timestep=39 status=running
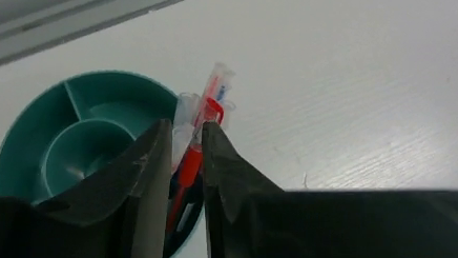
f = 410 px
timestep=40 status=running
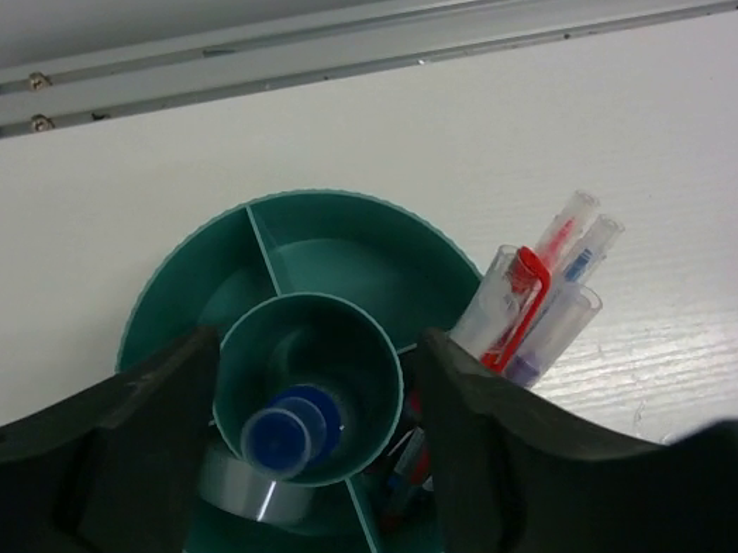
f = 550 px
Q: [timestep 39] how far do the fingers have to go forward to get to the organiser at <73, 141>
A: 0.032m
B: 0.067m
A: B: 0.067m
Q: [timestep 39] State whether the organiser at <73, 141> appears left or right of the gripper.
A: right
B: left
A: B: left
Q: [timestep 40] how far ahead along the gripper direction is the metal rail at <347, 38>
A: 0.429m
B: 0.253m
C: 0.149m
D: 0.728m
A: B: 0.253m
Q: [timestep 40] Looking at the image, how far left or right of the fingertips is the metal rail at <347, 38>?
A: 0.013m right
